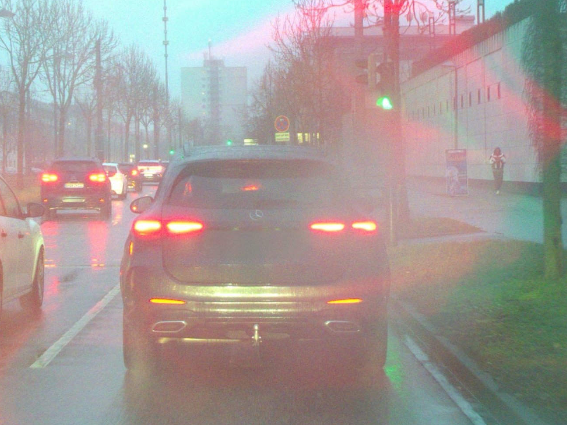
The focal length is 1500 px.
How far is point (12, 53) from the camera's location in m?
52.0

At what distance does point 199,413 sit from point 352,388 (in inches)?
38.5

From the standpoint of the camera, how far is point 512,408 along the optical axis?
9028 millimetres

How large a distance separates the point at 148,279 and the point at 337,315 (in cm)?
122

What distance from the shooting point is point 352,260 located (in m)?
9.60

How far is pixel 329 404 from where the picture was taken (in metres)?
9.53

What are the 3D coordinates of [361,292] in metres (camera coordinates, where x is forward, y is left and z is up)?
(9.58, -0.50, -0.50)

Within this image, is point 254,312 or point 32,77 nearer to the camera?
point 254,312

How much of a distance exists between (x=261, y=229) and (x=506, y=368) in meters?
1.89

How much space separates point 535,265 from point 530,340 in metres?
7.26

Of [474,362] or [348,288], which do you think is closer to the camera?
[348,288]

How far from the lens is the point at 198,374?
374 inches

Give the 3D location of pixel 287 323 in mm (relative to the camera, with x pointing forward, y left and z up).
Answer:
(9563, -29, -699)

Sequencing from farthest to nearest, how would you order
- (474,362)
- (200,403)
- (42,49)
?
(42,49)
(474,362)
(200,403)

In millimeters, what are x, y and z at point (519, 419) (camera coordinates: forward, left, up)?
(8620, -1351, -1178)

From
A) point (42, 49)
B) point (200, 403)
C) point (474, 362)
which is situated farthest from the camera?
point (42, 49)

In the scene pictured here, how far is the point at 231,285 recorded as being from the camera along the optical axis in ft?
31.3

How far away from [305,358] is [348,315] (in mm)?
382

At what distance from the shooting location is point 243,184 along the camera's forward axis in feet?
31.4

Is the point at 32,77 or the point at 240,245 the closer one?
the point at 240,245

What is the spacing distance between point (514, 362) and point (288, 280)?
69.2 inches

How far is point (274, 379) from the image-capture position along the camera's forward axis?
9527 mm

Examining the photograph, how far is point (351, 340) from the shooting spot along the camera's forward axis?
31.3 ft
